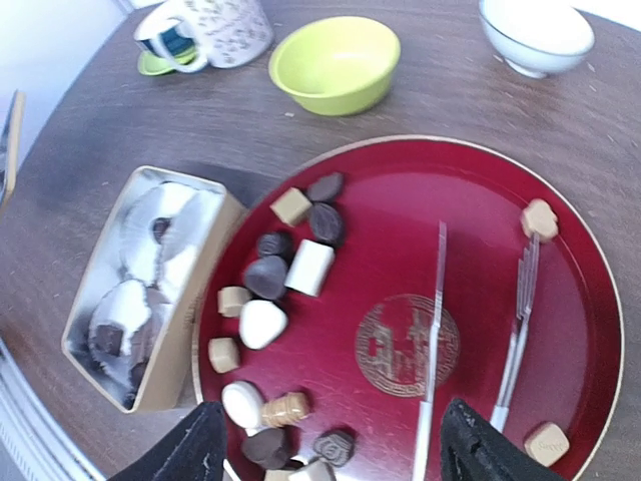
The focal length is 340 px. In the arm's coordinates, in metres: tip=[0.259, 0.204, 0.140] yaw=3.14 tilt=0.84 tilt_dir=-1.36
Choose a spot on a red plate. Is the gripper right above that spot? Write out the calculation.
Red plate: at (348, 346)
Going straight down, the gripper lands at: (377, 393)
Error right in the picture ≈ -0.019 m
Error up in the picture ≈ 0.034 m
Picture right, in the arm's axes = (cos(yaw), sin(yaw)) = (cos(3.14), sin(3.14)) = (-1.000, 0.002)
Picture up, in the arm's axes = (-sin(yaw), cos(yaw)) = (-0.002, -1.000)
Move = error right × picture right + error up × picture up = -0.019 × (-1.000, 0.002) + 0.034 × (-0.002, -1.000) = (0.019, -0.034) m
Goal = tip + move = (0.259, 0.204) + (0.019, -0.034) = (0.278, 0.170) m
Length of the move = √(0.019² + (-0.034)²) = 0.039 m
Lined up (within 0.02 m)? 0.039 ≥ 0.02, so no
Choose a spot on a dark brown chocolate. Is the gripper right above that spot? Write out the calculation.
Dark brown chocolate: at (265, 273)
Going straight down, the gripper lands at: (377, 393)
Error right in the picture ≈ -0.073 m
Error up in the picture ≈ 0.086 m
Picture right, in the arm's axes = (cos(yaw), sin(yaw)) = (cos(3.14), sin(3.14)) = (-1.000, 0.002)
Picture up, in the arm's axes = (-sin(yaw), cos(yaw)) = (-0.002, -1.000)
Move = error right × picture right + error up × picture up = -0.073 × (-1.000, 0.002) + 0.086 × (-0.002, -1.000) = (0.073, -0.086) m
Goal = tip + move = (0.259, 0.204) + (0.073, -0.086) = (0.332, 0.118) m
Length of the move = √(0.073² + (-0.086)²) = 0.113 m
Lined up (within 0.02 m)? 0.113 ≥ 0.02, so no
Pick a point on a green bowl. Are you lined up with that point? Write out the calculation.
Green bowl: at (335, 65)
Going straight down, the gripper lands at: (377, 393)
Error right in the picture ≈ -0.016 m
Error up in the picture ≈ 0.293 m
Picture right, in the arm's axes = (cos(yaw), sin(yaw)) = (cos(3.14), sin(3.14)) = (-1.000, 0.002)
Picture up, in the arm's axes = (-sin(yaw), cos(yaw)) = (-0.002, -1.000)
Move = error right × picture right + error up × picture up = -0.016 × (-1.000, 0.002) + 0.293 × (-0.002, -1.000) = (0.015, -0.293) m
Goal = tip + move = (0.259, 0.204) + (0.015, -0.293) = (0.274, -0.089) m
Length of the move = √(0.015² + (-0.293)²) = 0.293 m
Lined up (within 0.02 m)? 0.293 ≥ 0.02, so no
